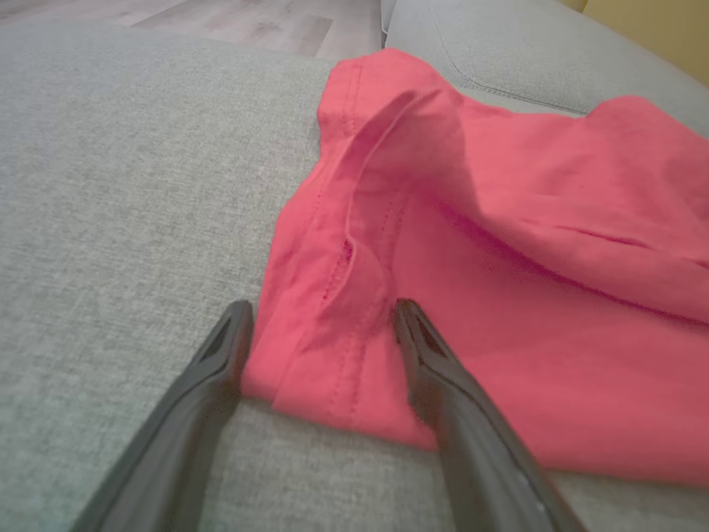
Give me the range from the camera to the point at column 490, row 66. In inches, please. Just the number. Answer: 19.3
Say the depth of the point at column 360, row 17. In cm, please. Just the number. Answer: 207.4
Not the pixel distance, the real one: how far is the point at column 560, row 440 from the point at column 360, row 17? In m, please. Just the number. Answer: 2.453
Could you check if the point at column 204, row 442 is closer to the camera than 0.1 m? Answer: yes
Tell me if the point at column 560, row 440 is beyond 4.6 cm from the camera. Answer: yes
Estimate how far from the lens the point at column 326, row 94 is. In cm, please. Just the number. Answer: 17.8
